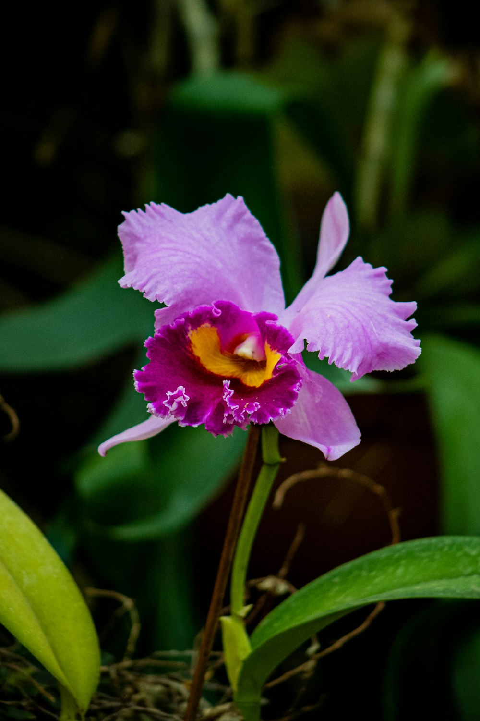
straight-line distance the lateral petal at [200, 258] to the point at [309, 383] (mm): 77
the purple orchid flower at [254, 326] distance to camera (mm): 448
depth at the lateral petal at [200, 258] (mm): 449
